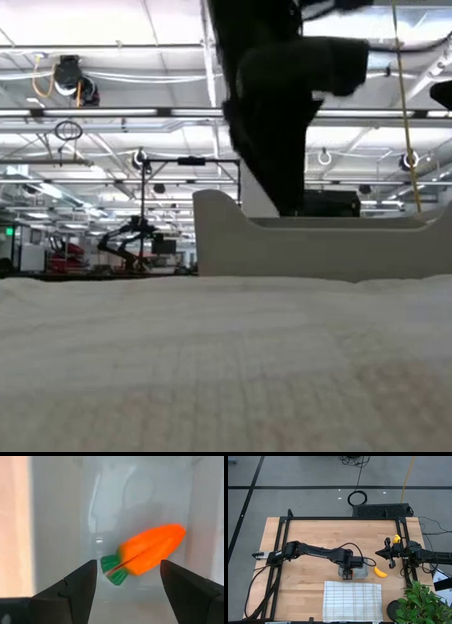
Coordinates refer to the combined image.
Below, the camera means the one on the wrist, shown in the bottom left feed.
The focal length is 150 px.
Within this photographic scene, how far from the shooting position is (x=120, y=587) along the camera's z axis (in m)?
0.19

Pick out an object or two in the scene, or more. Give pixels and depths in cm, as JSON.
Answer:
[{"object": "orange carrot", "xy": [153, 547], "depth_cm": 14.4}, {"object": "translucent tupperware", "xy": [59, 511], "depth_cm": 18.7}]

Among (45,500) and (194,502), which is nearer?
(194,502)

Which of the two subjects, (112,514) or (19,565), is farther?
(19,565)

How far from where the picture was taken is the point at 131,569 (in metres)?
0.15

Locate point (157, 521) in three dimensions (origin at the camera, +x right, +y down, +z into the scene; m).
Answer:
(0.052, -0.022, 0.171)

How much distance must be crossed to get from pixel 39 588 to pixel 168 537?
0.18 meters

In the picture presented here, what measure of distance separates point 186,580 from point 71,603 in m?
0.06

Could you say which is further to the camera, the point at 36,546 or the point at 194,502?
the point at 36,546

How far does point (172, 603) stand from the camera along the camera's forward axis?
89mm

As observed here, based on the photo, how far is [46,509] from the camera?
0.619 feet

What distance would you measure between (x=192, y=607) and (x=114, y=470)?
6.02 inches

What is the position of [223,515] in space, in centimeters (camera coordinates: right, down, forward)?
(11.1, -2.4, 14.6)

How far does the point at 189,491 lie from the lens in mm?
162

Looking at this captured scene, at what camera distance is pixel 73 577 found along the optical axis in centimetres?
7.7

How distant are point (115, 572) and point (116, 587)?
0.05m

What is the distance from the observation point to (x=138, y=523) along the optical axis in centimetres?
17.4

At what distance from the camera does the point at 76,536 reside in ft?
0.61
